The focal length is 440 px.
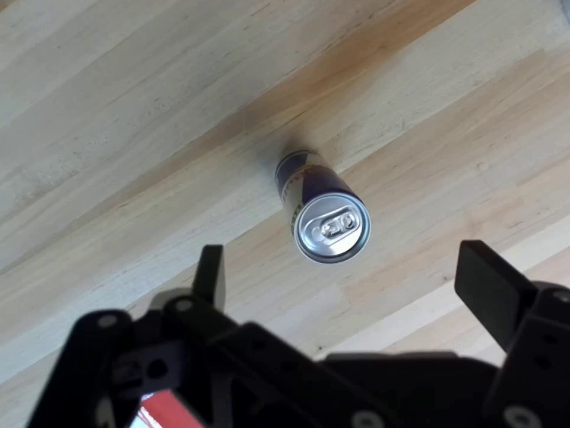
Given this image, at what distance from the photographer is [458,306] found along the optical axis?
0.474m

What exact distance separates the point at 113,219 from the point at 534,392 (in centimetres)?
38.1

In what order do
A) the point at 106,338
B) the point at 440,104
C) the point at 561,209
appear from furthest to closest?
the point at 561,209 > the point at 440,104 > the point at 106,338

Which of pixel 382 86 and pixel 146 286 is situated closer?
pixel 382 86

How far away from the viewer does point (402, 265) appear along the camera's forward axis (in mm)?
450

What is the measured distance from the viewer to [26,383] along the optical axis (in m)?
0.449

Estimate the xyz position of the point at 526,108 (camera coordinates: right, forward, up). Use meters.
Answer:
(0.218, 0.408, 0.095)

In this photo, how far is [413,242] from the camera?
0.442 m

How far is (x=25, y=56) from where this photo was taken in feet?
1.129

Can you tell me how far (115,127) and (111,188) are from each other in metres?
0.056

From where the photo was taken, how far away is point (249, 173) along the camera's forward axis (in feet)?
1.310

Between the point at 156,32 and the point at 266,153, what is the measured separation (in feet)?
0.445

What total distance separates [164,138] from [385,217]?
220mm

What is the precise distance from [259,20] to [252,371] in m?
0.331

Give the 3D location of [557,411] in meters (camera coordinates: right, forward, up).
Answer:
(0.045, 0.075, -0.033)

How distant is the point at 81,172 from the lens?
15.00 inches

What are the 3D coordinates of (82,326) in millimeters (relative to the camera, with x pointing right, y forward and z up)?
(-50, 104, -28)

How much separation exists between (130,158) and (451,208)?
306mm

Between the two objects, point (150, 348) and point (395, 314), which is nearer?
point (150, 348)

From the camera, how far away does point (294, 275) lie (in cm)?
44.1

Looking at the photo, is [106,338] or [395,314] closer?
[106,338]

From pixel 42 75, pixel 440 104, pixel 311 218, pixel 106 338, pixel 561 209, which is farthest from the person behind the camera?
pixel 561 209

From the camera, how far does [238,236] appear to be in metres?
0.419
